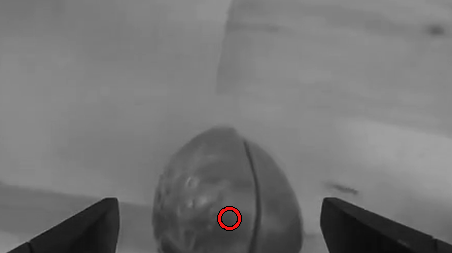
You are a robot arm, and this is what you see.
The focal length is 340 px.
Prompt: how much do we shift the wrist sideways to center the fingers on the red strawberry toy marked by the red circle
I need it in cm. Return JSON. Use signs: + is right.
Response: {"right_cm": -0.3}

